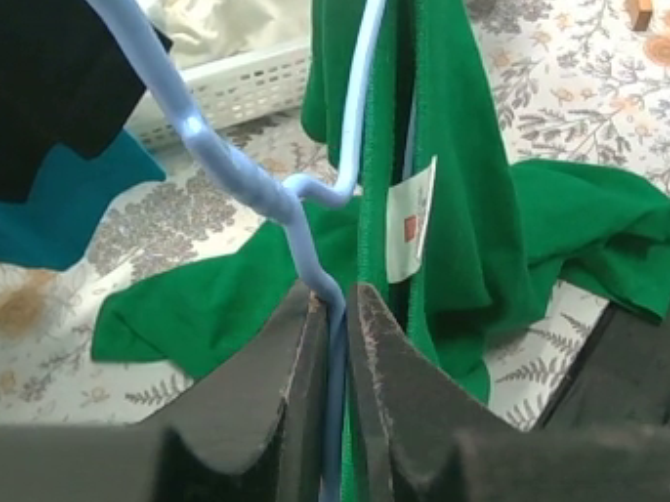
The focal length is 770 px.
Of point (254, 10) and point (405, 465), is the latter farther from the camera? True or false?

false

Of point (536, 75) and point (6, 352), is the latter farther from the camera? True or false?

false

Of point (202, 217) and point (20, 168), is the latter farther from the camera? True or false?

false

Please tell me the depth of point (444, 317) as seen from the camera. Measure in centimeters. Just the number.

47.1

Straight-line distance, point (405, 465) to point (202, 217) (centimeters)? Just the number.

53.2

